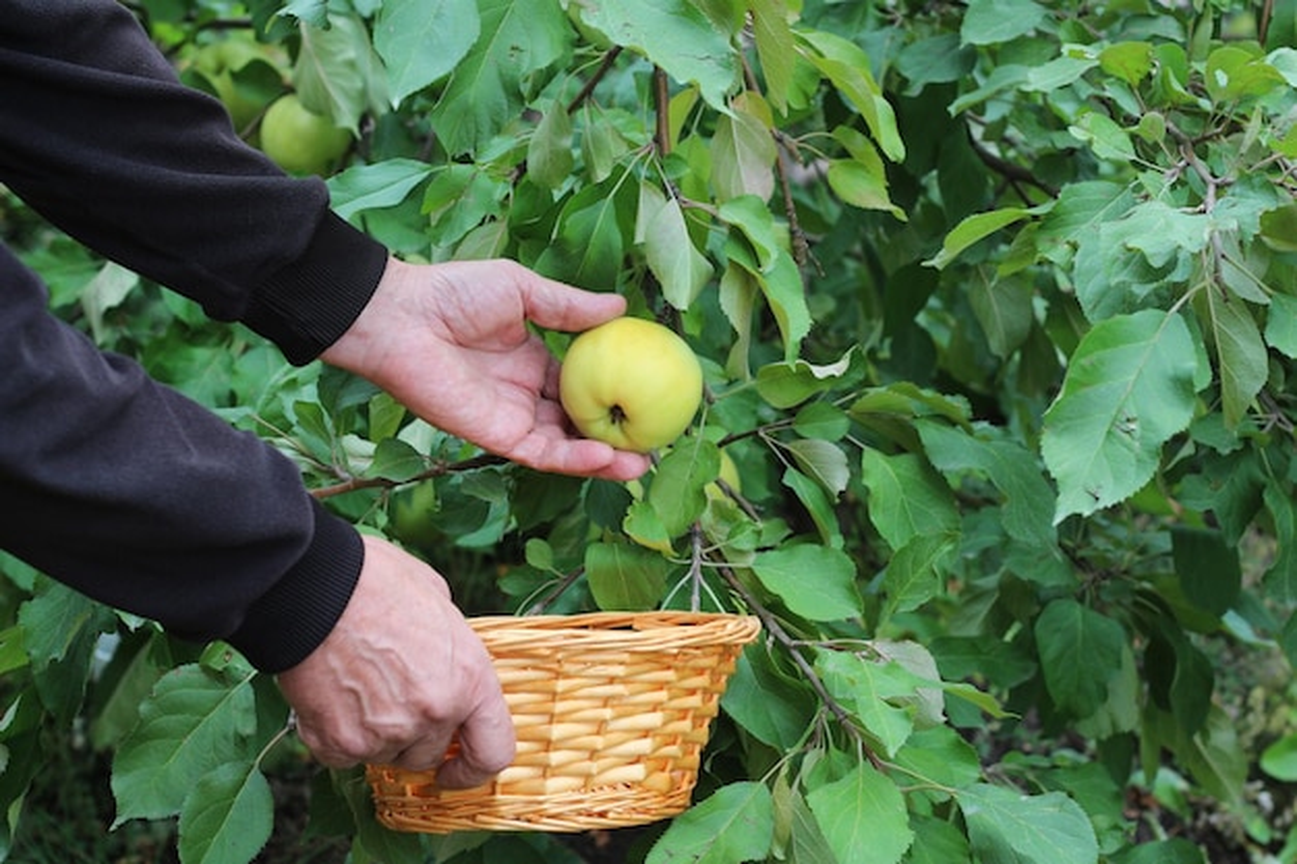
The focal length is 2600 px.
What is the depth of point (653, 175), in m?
1.514
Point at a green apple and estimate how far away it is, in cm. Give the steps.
Pixel: (630, 384)
Edge pixels: (562, 369), (701, 398)
Size in pixels = √((701 − 562)² + (398 − 369)²) = 142 px
Physical size ≈ 8.0 cm
Distance = focal length × physical size ÷ size in pixels = 2600 × 8.0 ÷ 142 = 146.5 cm
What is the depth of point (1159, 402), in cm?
136.9
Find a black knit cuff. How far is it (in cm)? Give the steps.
Pixel: (303, 599)
Edge pixels: (255, 666), (353, 529)
Size in pixels = √((353 − 255)² + (666 − 529)²) = 168 px
Physical size ≈ 8.2 cm
Distance = focal length × physical size ÷ size in pixels = 2600 × 8.2 ÷ 168 = 126.9 cm
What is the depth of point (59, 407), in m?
1.200
